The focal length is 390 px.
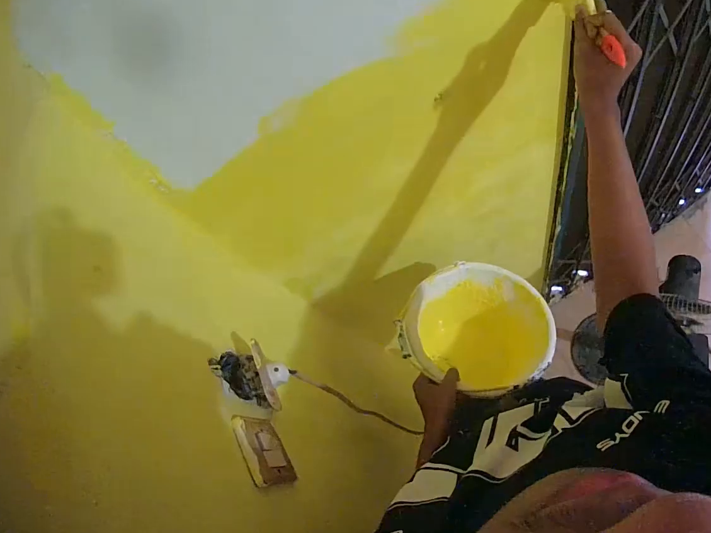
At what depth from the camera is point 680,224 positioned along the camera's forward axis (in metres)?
1.606

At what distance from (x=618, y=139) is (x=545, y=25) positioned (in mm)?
213

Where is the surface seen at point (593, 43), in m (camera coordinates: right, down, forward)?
(0.251, -0.251, 0.316)

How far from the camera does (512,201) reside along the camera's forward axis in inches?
31.22

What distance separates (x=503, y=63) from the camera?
1.507ft

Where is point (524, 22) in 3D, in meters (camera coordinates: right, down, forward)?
(0.207, -0.329, 0.404)

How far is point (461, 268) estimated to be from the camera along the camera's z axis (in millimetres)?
770

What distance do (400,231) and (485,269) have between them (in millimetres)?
200

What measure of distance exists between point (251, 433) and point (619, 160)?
1.654 ft

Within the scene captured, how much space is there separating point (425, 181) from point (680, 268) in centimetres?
73.7

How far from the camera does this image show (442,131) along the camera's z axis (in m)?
0.552

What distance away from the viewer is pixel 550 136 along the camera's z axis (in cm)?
63.7

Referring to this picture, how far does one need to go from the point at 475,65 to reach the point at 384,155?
18.8 centimetres

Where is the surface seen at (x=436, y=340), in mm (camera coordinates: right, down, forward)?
(181, 172, 865)

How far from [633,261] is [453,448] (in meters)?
0.310

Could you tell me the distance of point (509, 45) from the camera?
0.435 meters

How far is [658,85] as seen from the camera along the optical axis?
0.627 meters

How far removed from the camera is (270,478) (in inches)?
14.23
